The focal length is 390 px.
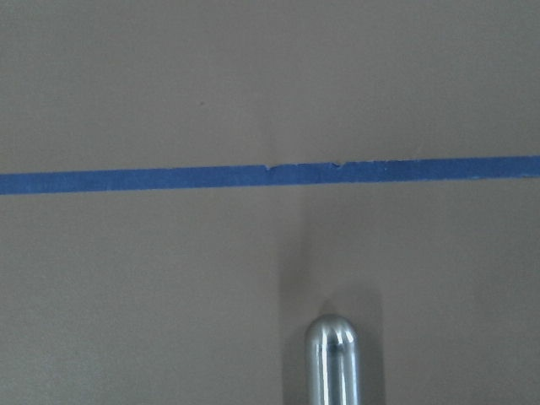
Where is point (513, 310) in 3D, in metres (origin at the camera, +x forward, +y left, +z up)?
(0.185, -0.115, -0.050)

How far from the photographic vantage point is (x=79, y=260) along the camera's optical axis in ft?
0.62

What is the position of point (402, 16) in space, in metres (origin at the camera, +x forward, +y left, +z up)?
(0.174, -0.059, 0.084)

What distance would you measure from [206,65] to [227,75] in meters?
0.01

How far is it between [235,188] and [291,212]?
1.12 inches

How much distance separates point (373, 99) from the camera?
0.18 m

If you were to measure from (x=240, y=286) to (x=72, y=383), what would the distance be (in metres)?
0.10

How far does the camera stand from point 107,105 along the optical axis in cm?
18.2

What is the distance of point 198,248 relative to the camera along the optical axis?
0.613ft

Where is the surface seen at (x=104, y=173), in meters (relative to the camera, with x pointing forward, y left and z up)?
(0.185, 0.078, 0.015)

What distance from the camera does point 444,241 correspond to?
18.3 cm

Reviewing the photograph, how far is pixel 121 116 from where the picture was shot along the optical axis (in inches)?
7.18

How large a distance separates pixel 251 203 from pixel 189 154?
3.7 centimetres

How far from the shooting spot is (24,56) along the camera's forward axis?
181mm

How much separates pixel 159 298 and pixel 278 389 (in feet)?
0.24

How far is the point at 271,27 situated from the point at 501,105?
4.32 inches

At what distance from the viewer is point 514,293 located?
0.604ft

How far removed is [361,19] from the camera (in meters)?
0.17
